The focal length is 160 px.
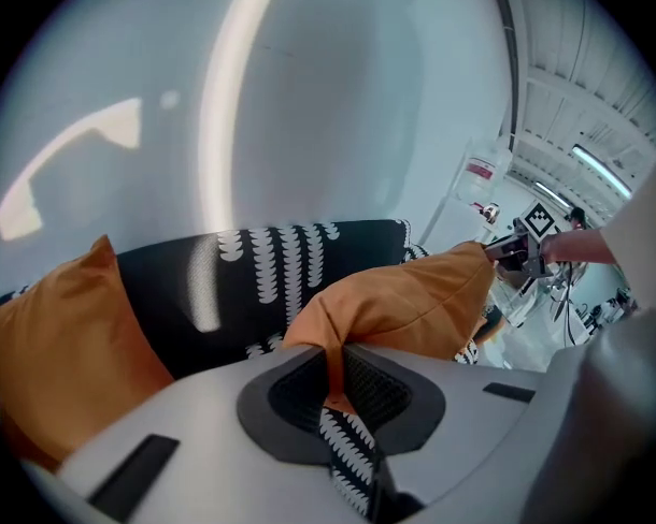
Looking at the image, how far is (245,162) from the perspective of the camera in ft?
0.90

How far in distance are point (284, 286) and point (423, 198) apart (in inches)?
33.33

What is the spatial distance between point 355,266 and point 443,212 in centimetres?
94.6

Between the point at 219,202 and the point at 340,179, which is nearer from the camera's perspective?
the point at 219,202

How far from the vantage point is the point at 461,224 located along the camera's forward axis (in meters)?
0.92

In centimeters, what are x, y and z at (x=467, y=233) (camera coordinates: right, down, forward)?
(94.5, -19.9, 89.4)

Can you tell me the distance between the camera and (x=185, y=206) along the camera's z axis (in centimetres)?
24.8

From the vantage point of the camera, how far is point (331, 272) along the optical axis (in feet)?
1.65

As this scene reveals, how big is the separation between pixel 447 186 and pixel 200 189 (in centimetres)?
132.6

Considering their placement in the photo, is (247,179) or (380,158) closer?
(247,179)

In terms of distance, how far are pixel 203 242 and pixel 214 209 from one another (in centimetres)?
7.1

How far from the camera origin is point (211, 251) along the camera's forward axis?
29.8cm

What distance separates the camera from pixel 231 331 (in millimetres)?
362

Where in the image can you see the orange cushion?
[63,343]

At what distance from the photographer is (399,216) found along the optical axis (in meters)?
0.74

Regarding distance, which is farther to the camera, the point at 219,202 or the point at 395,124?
the point at 395,124

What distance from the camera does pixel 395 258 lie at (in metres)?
0.74

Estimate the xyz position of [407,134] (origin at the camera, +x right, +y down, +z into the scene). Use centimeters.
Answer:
(27.4, -45.1, 45.2)
